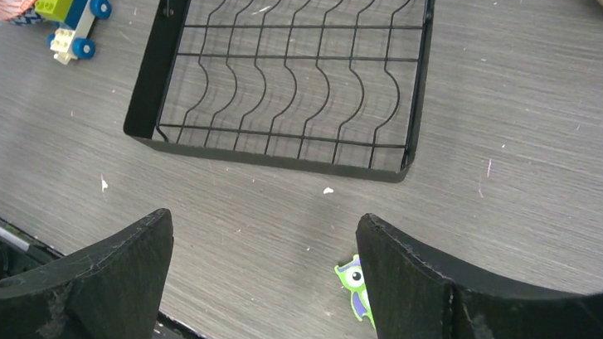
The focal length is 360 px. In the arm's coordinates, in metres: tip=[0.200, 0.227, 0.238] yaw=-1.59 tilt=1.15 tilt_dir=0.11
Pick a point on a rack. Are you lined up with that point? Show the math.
Rack: at (281, 79)
Spot straight below the gripper: (330, 251)
Gap right in the picture ~ -0.043 m
Gap up in the picture ~ 0.187 m
Picture right, in the arm's axes = (cos(yaw), sin(yaw)) = (cos(-1.59), sin(-1.59)) = (-0.019, -1.000)
Picture up, in the arm's axes = (-sin(yaw), cos(yaw)) = (1.000, -0.019)
Move = gap right * picture right + gap up * picture up = -0.043 * (-0.019, -1.000) + 0.187 * (1.000, -0.019) = (0.188, 0.039) m
Goal = tip + move = (0.200, 0.227) + (0.188, 0.039) = (0.388, 0.266) m
Distance to move = sqrt(0.188**2 + 0.039**2) = 0.192 m
Lined up (within 0.02 m)? 0.192 >= 0.02, so no
